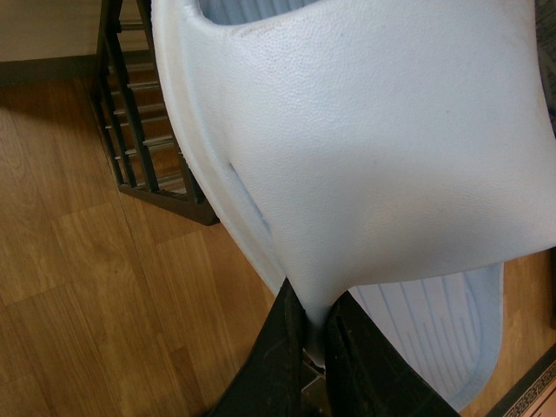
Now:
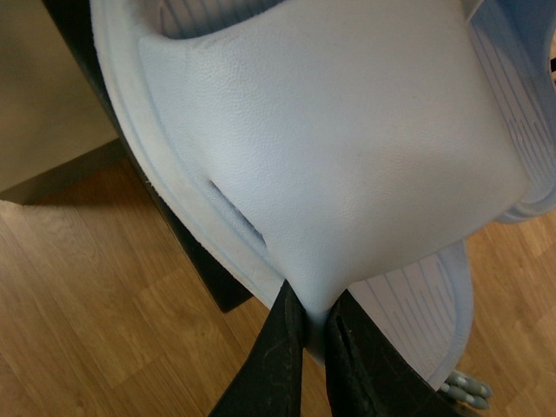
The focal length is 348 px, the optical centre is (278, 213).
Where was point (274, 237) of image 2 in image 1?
moved
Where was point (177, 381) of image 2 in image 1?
[78, 311]
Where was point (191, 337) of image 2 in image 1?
[103, 272]
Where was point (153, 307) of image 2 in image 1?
[71, 234]
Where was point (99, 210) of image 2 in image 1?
[36, 122]
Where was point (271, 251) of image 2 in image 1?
moved
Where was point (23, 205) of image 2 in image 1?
out of view
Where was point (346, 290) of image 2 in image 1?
on the gripper
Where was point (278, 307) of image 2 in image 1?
on the gripper
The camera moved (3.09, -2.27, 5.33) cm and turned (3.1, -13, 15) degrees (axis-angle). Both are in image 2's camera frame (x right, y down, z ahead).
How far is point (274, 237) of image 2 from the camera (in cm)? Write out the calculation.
In image 1: it moved, so can't triangulate
Depth: about 8.6 cm
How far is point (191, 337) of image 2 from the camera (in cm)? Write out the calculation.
In image 1: (103, 272)
Lens distortion: small
Without the rotation = (103, 272) rotated by (-3.1, 13, -15) degrees = (212, 317)
Disparity in x = 212 - 191 = 21 px
Pixels from centre = 212 - 278 = -66 px
Depth = (focal length * move right - pixels from centre * move ahead) / disparity = (348 * 3.09 - (-66) * 5.33) / 21 = (1075.32 - (-351.78)) / 21 = 1427.1 / 21 = 68.0 cm
